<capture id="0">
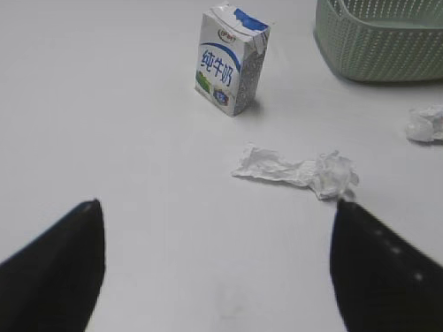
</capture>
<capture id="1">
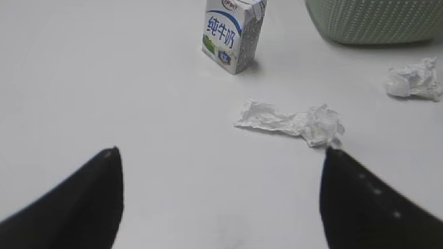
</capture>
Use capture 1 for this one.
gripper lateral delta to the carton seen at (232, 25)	right by 1.6 cm
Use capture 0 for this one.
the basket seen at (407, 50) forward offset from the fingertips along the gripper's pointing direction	36.3 cm
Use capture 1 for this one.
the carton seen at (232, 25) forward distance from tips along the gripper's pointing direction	28.4 cm
